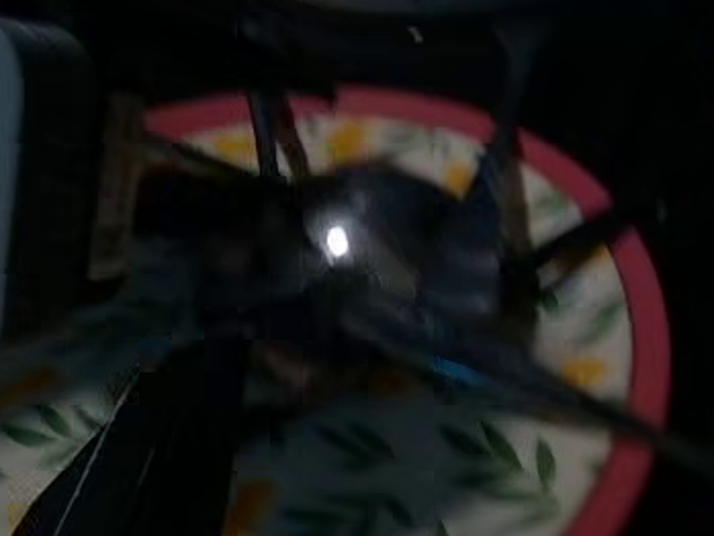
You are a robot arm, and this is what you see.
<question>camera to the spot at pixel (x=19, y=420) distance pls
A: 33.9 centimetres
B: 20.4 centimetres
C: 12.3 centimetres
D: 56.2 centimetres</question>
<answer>B</answer>
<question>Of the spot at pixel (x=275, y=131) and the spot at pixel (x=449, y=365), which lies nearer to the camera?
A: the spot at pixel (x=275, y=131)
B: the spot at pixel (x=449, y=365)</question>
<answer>B</answer>
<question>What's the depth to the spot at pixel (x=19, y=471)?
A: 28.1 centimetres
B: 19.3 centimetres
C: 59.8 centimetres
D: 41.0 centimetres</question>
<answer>B</answer>
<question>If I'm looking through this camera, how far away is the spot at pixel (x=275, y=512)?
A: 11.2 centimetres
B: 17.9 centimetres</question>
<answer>B</answer>
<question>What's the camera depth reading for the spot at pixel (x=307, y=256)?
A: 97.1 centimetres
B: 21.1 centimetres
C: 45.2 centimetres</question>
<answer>B</answer>
